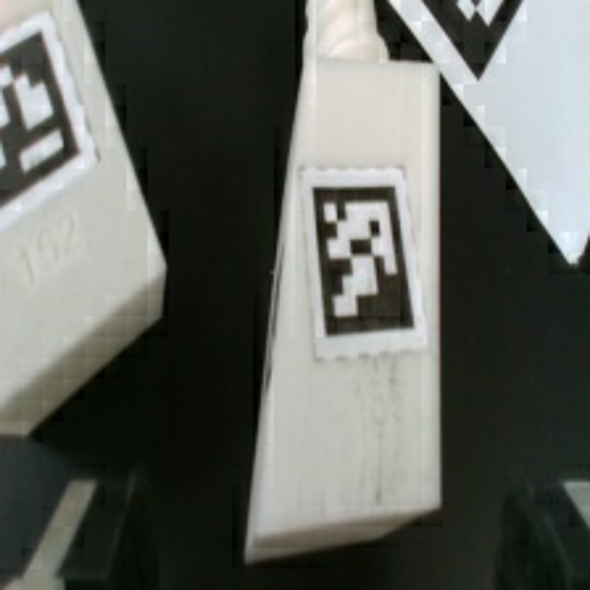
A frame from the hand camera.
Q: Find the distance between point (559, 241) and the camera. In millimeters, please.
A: 146
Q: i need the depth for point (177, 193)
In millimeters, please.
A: 122
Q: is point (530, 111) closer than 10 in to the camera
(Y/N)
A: Y.
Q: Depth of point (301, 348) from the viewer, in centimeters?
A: 8.2
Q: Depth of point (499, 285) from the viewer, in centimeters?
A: 13.7
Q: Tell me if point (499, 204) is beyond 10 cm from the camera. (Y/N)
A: Y.
